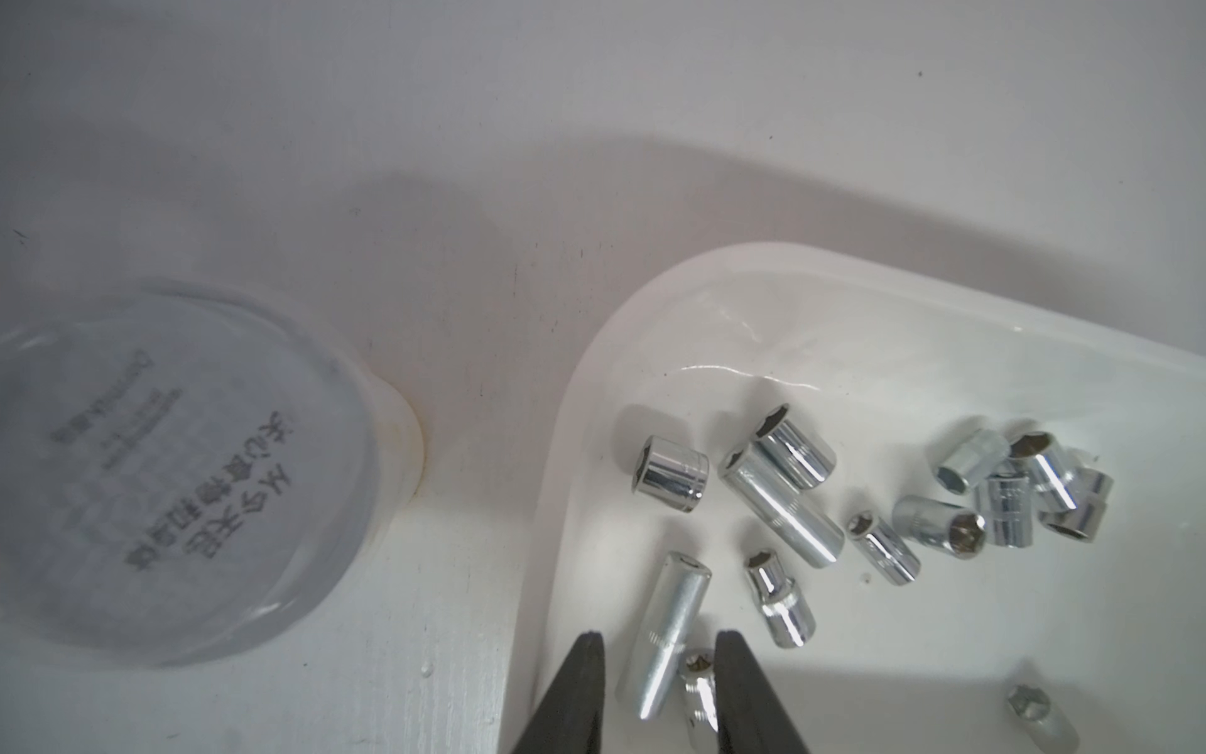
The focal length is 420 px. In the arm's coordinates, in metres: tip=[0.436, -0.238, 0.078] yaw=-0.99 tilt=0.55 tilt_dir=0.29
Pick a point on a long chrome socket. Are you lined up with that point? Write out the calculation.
Long chrome socket: pixel (751, 475)
Where the gripper would land: (602, 556)
Gap right in the image ≈ 0.053 m
Gap up in the image ≈ 0.028 m
Image right, in the arm's axes = (cos(yaw), sin(yaw)) = (cos(-0.99), sin(-0.99)) = (0.549, -0.836)
Image up, in the arm's axes = (-sin(yaw), cos(yaw)) = (0.836, 0.549)
Move = gap right · image right + gap up · image up = 0.053 · (0.549, -0.836) + 0.028 · (0.836, 0.549) = (0.053, -0.029) m
New position = tip + move = (0.436, -0.238) + (0.053, -0.029) = (0.489, -0.267) m
Distance to move = √(0.053² + (-0.029)²) = 0.060 m
Lined up (within 0.02 m)? 0.060 ≥ 0.02, so no
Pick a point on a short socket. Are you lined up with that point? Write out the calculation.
Short socket: pixel (869, 529)
Where the gripper would land: (602, 556)
Gap right in the image ≈ 0.101 m
Gap up in the image ≈ 0.007 m
Image right, in the arm's axes = (cos(yaw), sin(yaw)) = (cos(-0.99), sin(-0.99)) = (0.549, -0.836)
Image up, in the arm's axes = (-sin(yaw), cos(yaw)) = (0.836, 0.549)
Move = gap right · image right + gap up · image up = 0.101 · (0.549, -0.836) + 0.007 · (0.836, 0.549) = (0.061, -0.081) m
New position = tip + move = (0.436, -0.238) + (0.061, -0.081) = (0.497, -0.319) m
Distance to move = √(0.061² + (-0.081)²) = 0.101 m
Lined up (within 0.02 m)? 0.101 ≥ 0.02, so no
